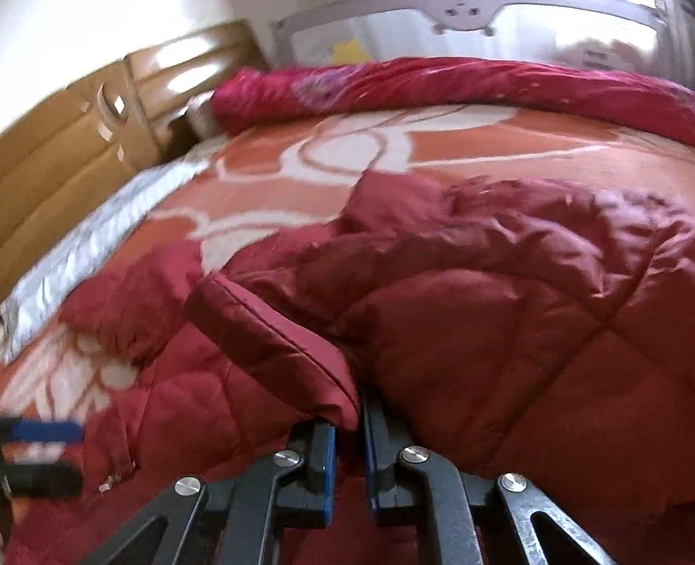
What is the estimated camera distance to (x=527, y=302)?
4.43 inches

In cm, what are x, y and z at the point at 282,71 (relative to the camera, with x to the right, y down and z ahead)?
(-23.4, -79.0, 99.5)

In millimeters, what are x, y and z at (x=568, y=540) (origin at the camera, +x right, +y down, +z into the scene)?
(47, 52, 38)

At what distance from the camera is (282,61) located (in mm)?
1398

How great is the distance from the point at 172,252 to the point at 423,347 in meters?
0.295

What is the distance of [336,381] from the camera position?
0.099 meters

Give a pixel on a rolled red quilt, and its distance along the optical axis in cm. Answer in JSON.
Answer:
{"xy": [444, 88], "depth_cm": 70.2}

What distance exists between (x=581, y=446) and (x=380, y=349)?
3.46 inches

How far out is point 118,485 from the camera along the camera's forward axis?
0.145 meters

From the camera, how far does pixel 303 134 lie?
768 mm

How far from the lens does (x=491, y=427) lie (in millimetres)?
100

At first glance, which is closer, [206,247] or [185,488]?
[185,488]

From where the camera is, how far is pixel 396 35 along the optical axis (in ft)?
3.719

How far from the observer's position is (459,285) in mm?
123

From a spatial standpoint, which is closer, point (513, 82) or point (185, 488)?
point (185, 488)

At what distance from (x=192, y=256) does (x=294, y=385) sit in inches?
11.17

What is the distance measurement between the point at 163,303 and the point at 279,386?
0.218 metres

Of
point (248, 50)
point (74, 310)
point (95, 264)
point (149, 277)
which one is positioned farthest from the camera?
point (248, 50)
